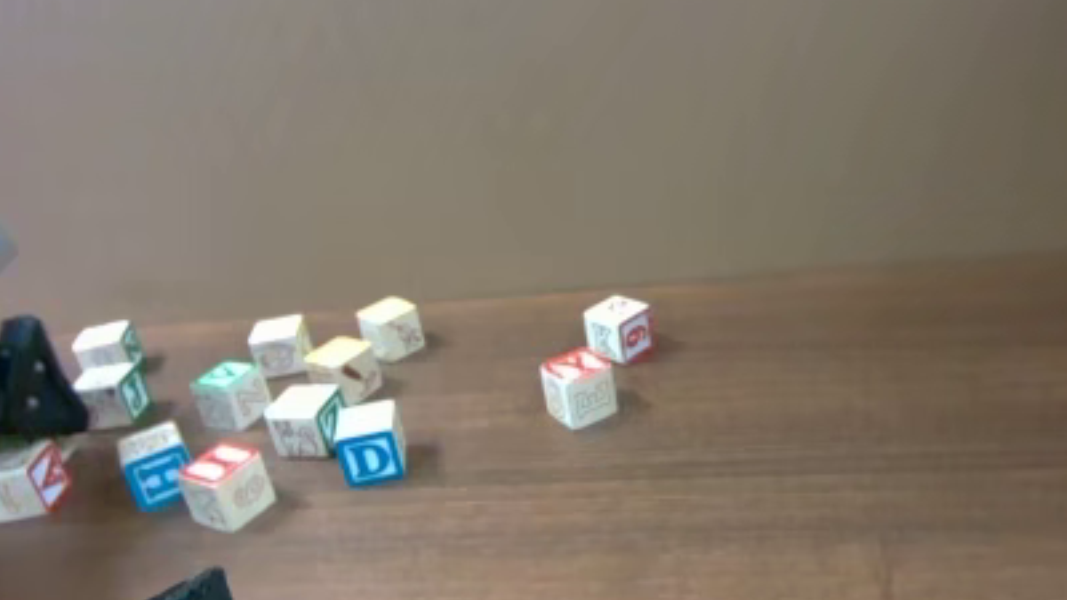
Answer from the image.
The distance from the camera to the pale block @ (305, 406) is 46 cm.
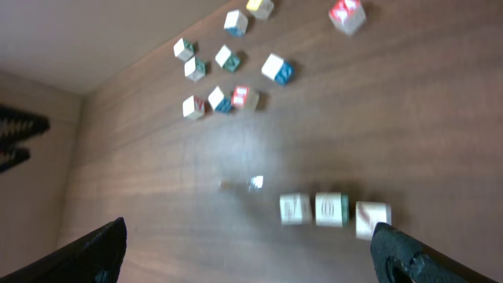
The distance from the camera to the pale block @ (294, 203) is 31 cm.
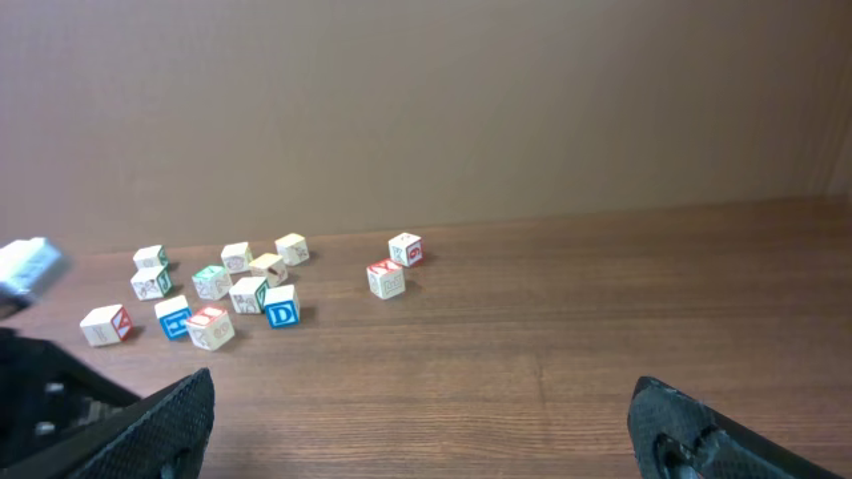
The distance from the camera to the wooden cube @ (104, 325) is 44 cm.
